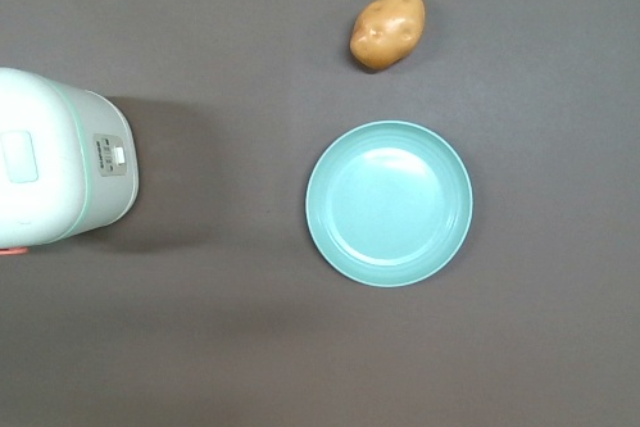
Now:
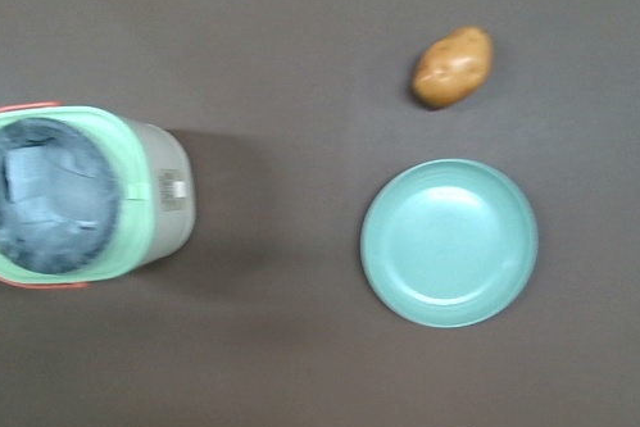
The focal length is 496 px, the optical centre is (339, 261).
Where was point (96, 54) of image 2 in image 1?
[29, 19]
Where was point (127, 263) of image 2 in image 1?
[66, 229]
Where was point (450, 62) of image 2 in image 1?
[385, 23]
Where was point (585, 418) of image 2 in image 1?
[526, 370]
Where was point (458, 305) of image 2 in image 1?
[402, 265]
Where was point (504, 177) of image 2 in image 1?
[442, 138]
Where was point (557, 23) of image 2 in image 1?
out of view
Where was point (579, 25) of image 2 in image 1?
out of view
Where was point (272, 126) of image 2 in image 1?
[213, 91]
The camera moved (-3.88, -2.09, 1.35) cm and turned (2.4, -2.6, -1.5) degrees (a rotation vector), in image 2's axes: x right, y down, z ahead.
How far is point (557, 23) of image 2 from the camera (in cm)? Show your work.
In image 1: out of view, so can't triangulate
Depth by eye ≈ 54.9 cm
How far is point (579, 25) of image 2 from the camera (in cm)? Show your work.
In image 1: out of view, so can't triangulate
Depth by eye ≈ 54.8 cm
